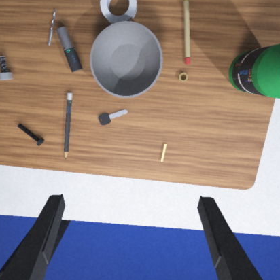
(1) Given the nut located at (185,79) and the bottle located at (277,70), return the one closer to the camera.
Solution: bottle
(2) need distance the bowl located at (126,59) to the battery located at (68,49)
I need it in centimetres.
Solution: 8.8
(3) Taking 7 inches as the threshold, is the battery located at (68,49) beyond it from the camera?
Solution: Yes.
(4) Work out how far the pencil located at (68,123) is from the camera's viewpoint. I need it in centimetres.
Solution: 36.9
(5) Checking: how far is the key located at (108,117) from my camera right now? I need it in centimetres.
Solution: 36.9
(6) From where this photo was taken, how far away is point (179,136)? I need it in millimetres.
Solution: 379
